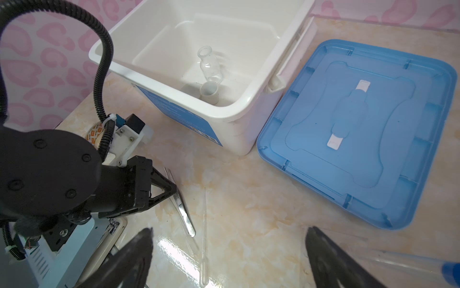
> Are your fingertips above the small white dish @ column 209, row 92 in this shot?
No
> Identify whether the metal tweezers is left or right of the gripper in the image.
left
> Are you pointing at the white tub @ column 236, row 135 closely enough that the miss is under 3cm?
Yes
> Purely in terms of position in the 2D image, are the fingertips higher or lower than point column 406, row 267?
Higher
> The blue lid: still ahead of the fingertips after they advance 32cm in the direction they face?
No
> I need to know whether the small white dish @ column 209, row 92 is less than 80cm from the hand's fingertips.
Yes
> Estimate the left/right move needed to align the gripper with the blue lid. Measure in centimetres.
right 24.5
